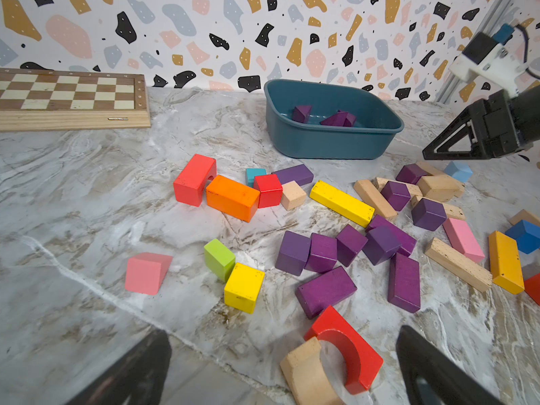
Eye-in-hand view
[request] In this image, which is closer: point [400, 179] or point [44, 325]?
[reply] point [44, 325]
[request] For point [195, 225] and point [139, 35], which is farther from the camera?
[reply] point [139, 35]
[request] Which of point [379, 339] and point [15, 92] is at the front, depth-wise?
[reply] point [379, 339]
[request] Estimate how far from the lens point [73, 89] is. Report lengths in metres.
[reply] 0.35
